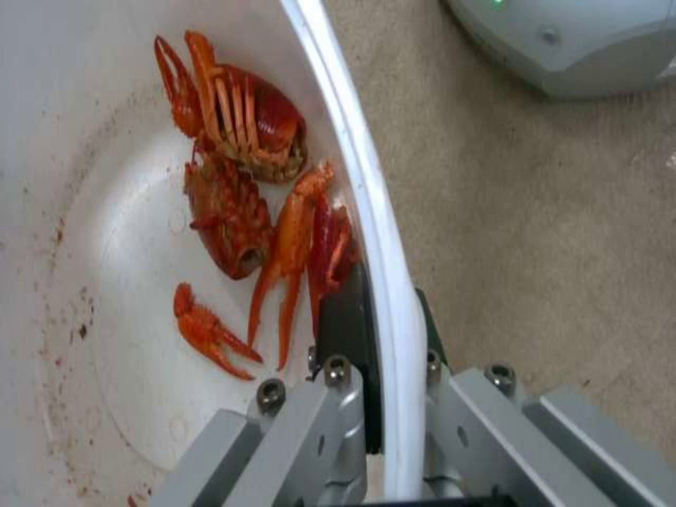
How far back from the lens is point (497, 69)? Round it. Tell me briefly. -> The camera is 65 cm from point (497, 69).
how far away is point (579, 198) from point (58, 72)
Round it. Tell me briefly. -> Just about 71 cm.
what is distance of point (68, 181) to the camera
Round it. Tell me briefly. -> 18 cm from the camera.
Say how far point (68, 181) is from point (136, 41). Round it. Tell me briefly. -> That's roughly 7 cm.
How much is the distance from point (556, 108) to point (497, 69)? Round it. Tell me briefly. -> 12 cm
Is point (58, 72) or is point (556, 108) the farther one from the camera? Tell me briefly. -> I think point (556, 108).
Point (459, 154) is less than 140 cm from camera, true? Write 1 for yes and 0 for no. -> 1
